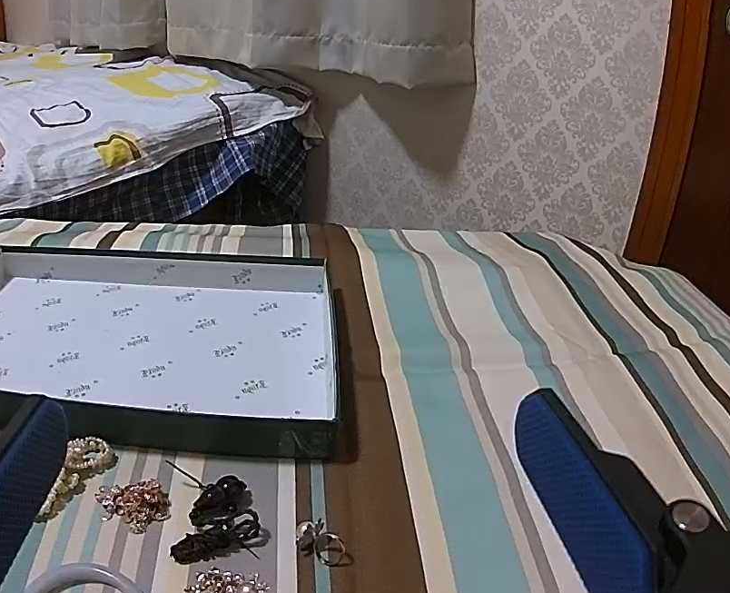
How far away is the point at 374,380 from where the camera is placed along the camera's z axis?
1.358 ft

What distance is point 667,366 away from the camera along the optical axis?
0.457m

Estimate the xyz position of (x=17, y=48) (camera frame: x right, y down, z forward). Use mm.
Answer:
(-1467, -1053, 1870)

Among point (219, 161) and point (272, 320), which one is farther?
point (219, 161)

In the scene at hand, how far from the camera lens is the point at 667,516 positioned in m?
0.072

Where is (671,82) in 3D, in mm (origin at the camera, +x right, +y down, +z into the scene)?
(493, -316, 731)

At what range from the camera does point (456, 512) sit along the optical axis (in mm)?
313

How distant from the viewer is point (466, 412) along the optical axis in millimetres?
394

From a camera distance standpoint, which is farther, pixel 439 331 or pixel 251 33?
pixel 251 33

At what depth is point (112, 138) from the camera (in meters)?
0.886

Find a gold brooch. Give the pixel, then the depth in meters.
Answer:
[133, 504], 0.283 meters

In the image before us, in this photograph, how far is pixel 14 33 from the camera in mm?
2129

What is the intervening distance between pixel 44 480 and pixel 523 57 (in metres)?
0.965

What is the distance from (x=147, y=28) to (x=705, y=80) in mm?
1362

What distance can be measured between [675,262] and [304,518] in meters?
0.807

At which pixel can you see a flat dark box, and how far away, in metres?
(113,425), 0.315 metres

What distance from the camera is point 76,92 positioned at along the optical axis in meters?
0.996

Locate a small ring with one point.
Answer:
(324,540)

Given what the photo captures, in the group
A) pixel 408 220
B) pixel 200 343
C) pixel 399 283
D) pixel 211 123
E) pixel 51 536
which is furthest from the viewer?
pixel 408 220

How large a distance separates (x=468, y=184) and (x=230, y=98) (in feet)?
1.665
